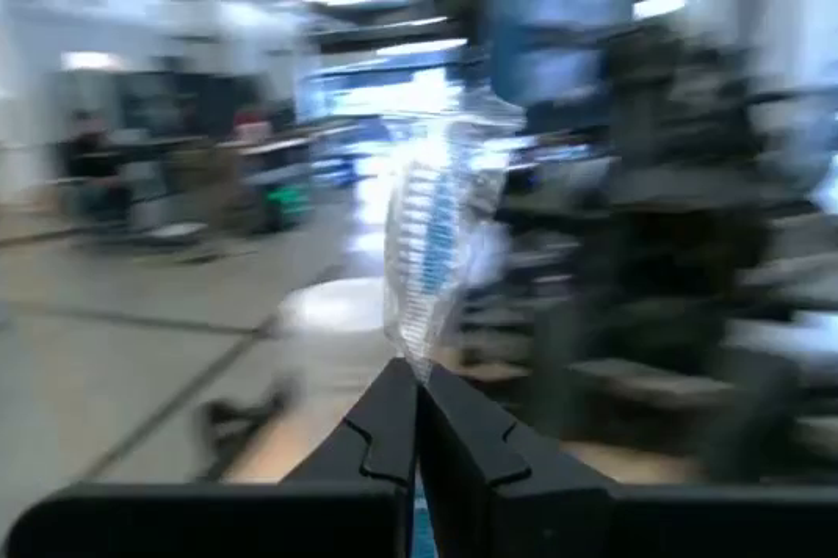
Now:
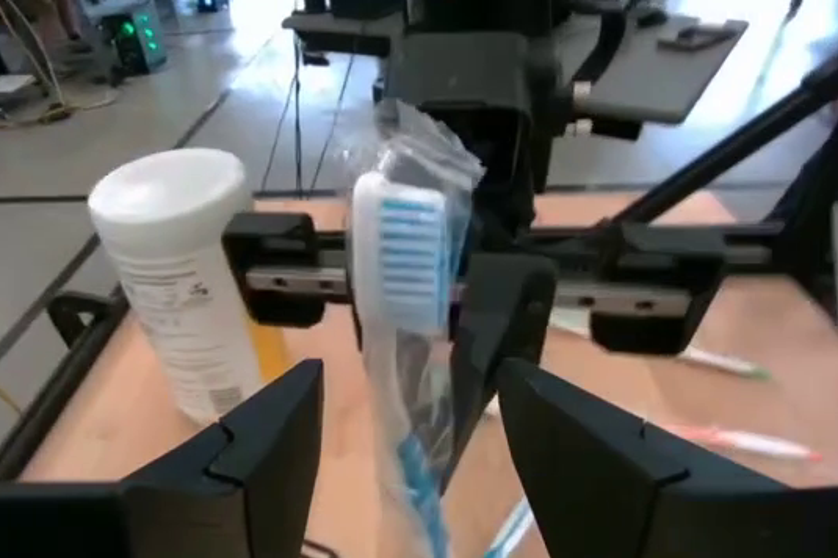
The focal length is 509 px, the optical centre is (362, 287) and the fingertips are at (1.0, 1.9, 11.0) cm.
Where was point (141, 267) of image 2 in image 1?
[326, 373]
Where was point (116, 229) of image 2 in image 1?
[315, 336]
